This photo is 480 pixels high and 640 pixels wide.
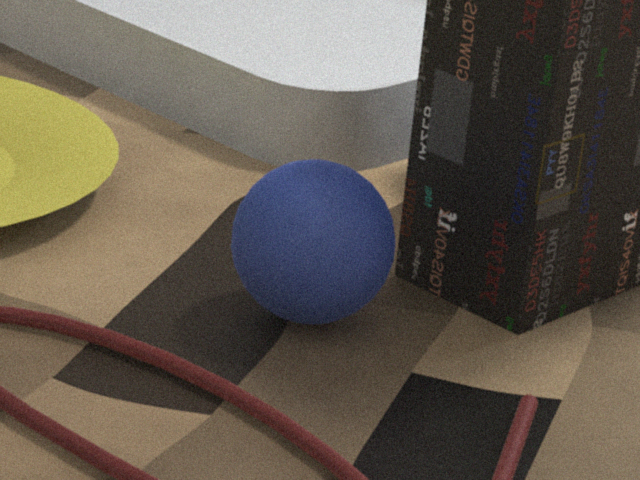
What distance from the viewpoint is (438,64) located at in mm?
640

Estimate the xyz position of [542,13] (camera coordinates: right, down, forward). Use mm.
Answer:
(73, -75, 602)

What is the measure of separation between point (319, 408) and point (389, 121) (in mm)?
221

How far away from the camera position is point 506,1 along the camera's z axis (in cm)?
61.1

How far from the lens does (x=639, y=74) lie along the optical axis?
639 millimetres

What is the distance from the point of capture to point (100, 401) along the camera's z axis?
57.3 cm

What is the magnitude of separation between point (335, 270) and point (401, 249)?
73 millimetres

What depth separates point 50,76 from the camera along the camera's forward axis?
33.40 inches

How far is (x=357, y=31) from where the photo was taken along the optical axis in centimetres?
94.6

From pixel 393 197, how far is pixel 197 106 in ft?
0.337

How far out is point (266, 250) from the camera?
23.92 inches

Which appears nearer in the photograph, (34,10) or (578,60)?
(578,60)

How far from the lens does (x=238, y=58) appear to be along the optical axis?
2.913 feet

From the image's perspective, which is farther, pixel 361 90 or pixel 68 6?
pixel 68 6

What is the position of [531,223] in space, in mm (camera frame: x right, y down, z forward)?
(72, -6, 626)

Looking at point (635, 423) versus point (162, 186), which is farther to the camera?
point (162, 186)
